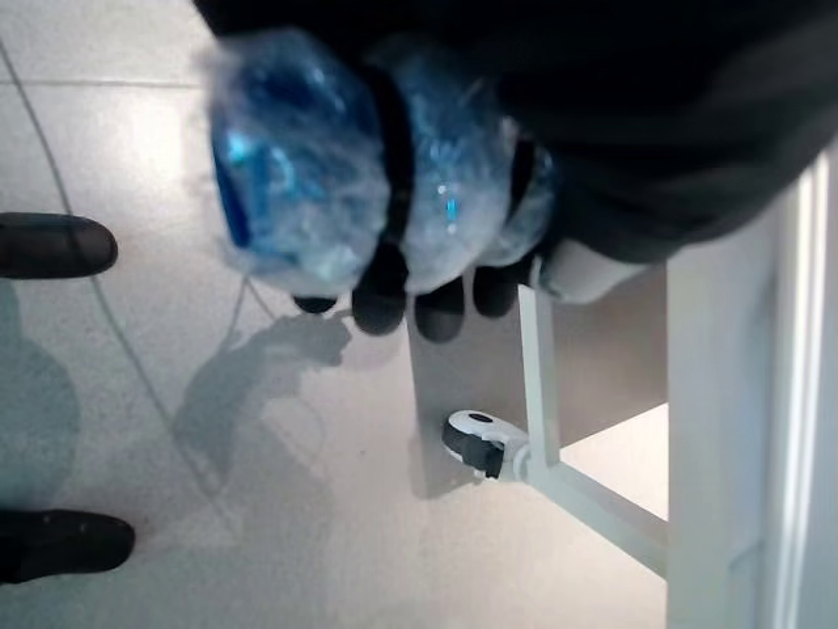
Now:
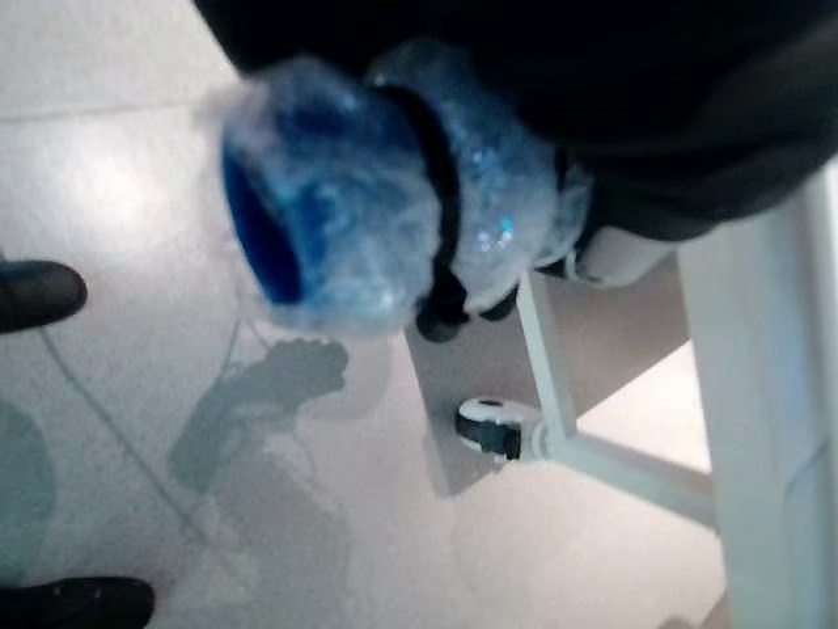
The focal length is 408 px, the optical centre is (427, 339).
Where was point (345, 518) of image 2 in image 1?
[322, 500]
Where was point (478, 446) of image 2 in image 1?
[460, 457]
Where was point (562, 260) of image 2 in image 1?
moved
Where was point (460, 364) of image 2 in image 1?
[457, 374]
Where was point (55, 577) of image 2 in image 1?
[49, 506]
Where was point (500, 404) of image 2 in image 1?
[489, 420]
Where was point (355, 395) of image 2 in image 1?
[351, 386]
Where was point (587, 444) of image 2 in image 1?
[566, 476]
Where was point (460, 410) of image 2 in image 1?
[449, 419]
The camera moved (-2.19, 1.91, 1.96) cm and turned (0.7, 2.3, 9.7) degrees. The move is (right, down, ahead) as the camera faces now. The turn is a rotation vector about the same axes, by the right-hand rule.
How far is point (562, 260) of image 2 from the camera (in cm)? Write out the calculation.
In image 1: it moved, so can't triangulate
Depth by eye ≈ 15.6 cm
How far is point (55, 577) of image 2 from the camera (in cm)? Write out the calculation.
In image 1: (49, 506)
Lens distortion: small
Corrected for the turn = (49, 506) rotated by (-0.7, -2.3, -9.7) degrees = (51, 584)
Parallax in y = 584 - 577 = 7 px, too small to triangulate
Depth by eye ≈ 44.2 cm
